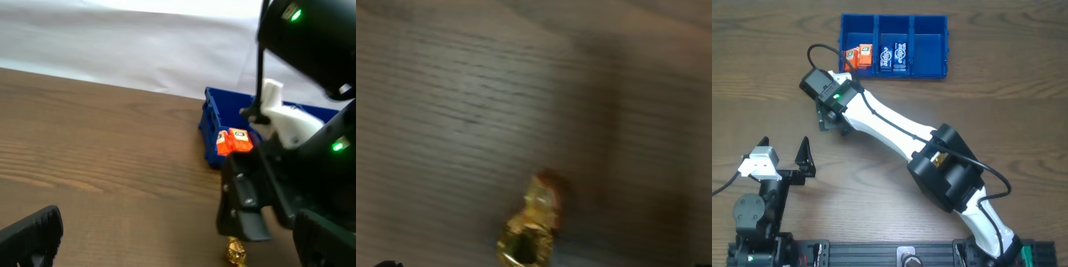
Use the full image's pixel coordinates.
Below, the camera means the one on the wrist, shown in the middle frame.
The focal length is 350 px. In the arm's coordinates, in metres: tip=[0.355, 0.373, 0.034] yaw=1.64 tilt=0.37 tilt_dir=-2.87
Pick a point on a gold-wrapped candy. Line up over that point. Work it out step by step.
Gold-wrapped candy: at (530, 237)
Going straight down, the gripper lands at: (560, 226)
Offset right in the picture ≈ -0.010 m
Offset up in the picture ≈ -0.003 m
Picture right, in the arm's axes = (cos(yaw), sin(yaw)) = (cos(1.64), sin(1.64)) = (-0.069, 0.998)
Picture up, in the arm's axes = (-sin(yaw), cos(yaw)) = (-0.998, -0.069)
Move = offset right · picture right + offset up · picture up = -0.010 · (-0.069, 0.998) + (-0.003) · (-0.998, -0.069) = (0.004, -0.010) m
New position = tip + move = (0.355, 0.373) + (0.004, -0.010) = (0.359, 0.363) m
Distance to move = √(0.004² + (-0.010)²) = 0.011 m
Lined up to begin with (within 0.02 m)? 0.011 < 0.02, so yes
